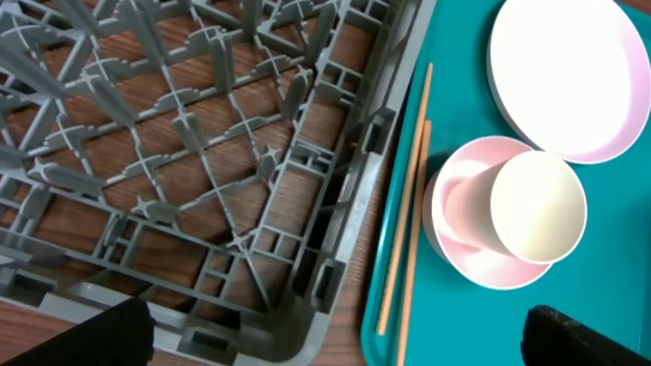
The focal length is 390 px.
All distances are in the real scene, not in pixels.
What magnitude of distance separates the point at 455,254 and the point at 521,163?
0.312 ft

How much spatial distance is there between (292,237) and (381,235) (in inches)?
2.81

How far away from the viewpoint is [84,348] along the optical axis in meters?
0.072

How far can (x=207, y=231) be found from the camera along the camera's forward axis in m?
0.297

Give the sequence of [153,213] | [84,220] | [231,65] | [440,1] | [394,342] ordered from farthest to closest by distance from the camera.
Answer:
[440,1], [394,342], [84,220], [231,65], [153,213]

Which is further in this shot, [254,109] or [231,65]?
[254,109]

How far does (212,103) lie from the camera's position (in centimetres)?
31.0

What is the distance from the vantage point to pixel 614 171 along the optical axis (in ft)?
1.253

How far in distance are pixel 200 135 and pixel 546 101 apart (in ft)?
1.044

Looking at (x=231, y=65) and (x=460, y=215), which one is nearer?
(x=231, y=65)

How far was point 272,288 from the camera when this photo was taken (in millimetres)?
297

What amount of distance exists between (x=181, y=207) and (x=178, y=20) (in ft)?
0.498

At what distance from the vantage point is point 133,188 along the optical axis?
0.949 ft

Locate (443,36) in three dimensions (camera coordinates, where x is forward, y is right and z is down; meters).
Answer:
(0.359, 0.110, -0.137)

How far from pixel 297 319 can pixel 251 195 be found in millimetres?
109

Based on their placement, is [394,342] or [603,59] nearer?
[394,342]

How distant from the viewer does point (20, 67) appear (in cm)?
23.2

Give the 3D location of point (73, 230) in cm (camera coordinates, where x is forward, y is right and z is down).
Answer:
(28.0, -17.8, 3.4)

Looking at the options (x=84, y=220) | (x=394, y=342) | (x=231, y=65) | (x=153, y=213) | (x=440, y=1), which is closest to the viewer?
(x=153, y=213)

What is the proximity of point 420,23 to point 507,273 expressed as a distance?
0.664ft

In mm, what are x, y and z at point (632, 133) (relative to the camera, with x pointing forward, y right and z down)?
(367, 302, -49)

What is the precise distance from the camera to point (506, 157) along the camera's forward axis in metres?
0.314

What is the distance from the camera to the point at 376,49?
0.321 m
